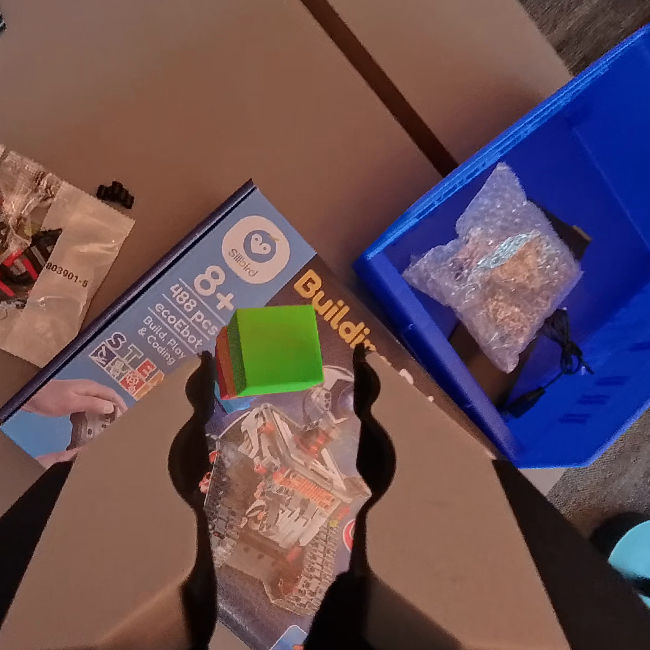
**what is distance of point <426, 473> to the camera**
8.9 cm.

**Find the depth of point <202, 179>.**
40.2 cm.

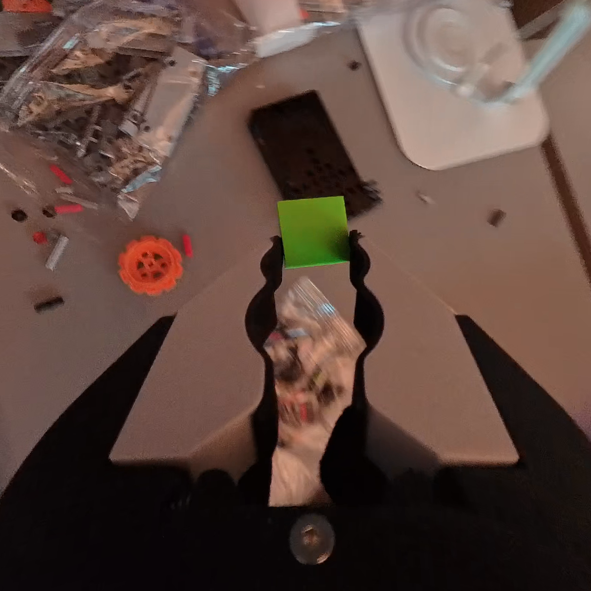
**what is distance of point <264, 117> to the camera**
27.7 cm.

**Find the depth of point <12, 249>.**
26.0 cm.

